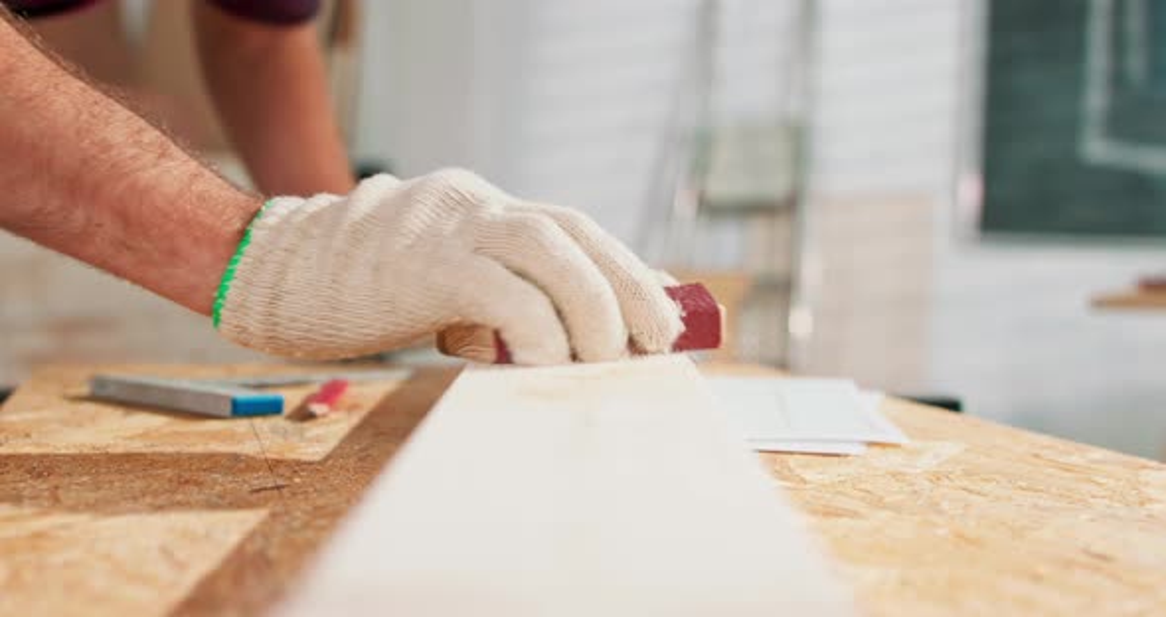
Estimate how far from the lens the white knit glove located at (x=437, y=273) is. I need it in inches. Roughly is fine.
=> 27
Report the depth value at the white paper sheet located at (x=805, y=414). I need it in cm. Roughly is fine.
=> 85
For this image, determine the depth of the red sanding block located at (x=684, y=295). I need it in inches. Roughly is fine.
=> 30
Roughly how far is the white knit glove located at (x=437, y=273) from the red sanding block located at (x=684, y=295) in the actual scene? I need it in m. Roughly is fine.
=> 0.14
